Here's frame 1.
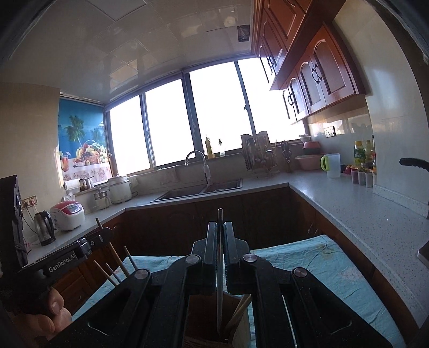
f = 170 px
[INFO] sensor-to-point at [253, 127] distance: 177 centimetres
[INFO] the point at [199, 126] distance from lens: 186 centimetres
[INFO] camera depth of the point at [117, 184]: 161 centimetres
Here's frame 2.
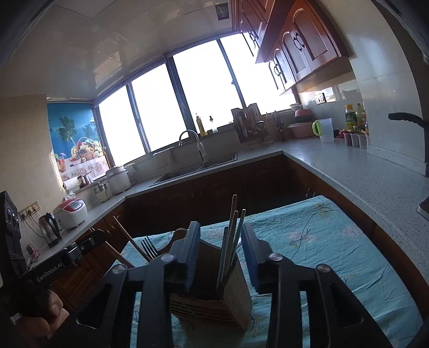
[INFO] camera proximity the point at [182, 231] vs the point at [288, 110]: the point at [182, 231]
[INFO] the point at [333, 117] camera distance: 103 centimetres
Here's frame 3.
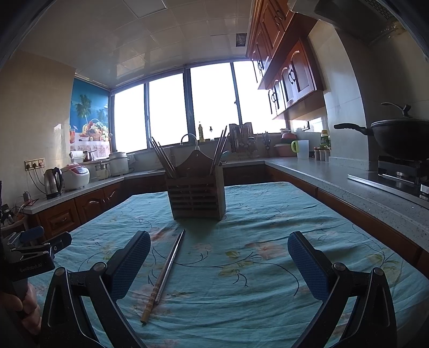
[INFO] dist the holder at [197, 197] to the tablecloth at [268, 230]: 20 centimetres
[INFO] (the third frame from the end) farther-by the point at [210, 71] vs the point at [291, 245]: 124 centimetres
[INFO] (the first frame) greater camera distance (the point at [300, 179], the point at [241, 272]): the point at [300, 179]
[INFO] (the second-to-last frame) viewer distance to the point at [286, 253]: 33 centimetres
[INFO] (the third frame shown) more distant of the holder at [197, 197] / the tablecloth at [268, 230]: the holder
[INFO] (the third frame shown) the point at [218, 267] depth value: 23 centimetres
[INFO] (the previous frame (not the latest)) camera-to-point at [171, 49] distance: 150 centimetres
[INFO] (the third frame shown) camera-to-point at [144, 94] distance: 208 centimetres
